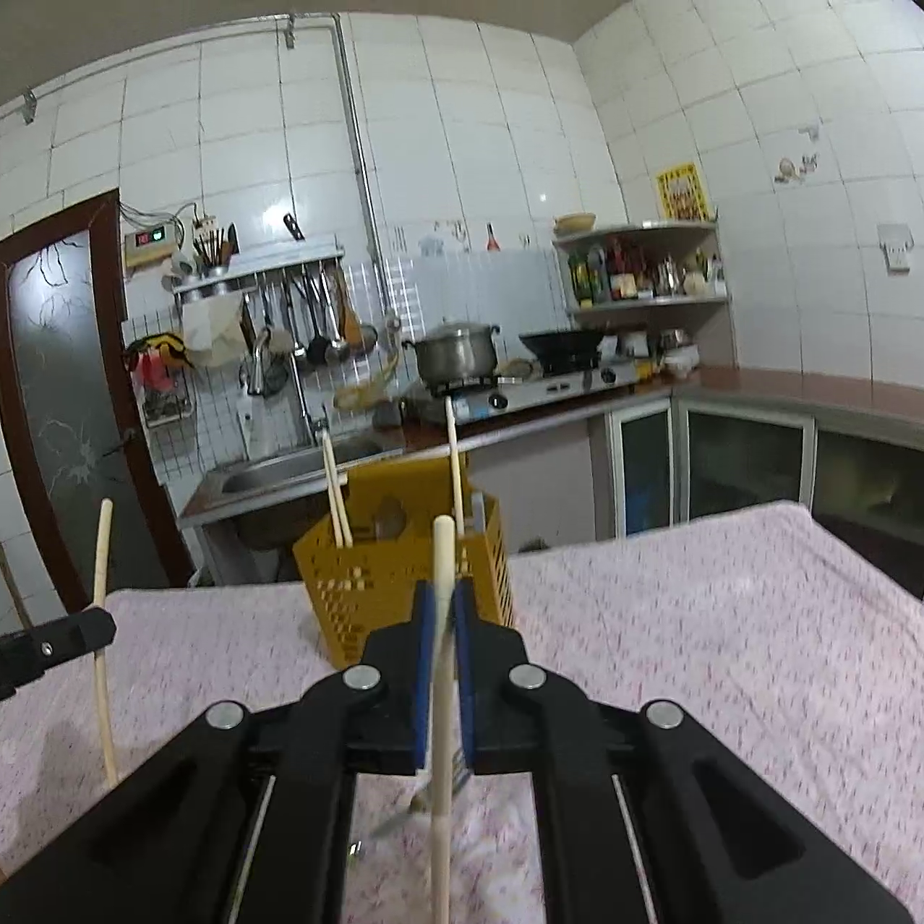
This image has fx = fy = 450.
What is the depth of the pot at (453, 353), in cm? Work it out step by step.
Real span: about 18.1 cm
Edge pixels: (448, 323), (458, 383)
Span in the image = sqrt((458 - 448)^2 + (383 - 323)^2) = 61 px
Distance from the camera = focal length * real span / span in the image = 450 * 18.1 / 61 = 133.5 cm
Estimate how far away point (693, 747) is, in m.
0.05
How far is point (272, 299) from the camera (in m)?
1.34
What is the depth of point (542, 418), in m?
1.19
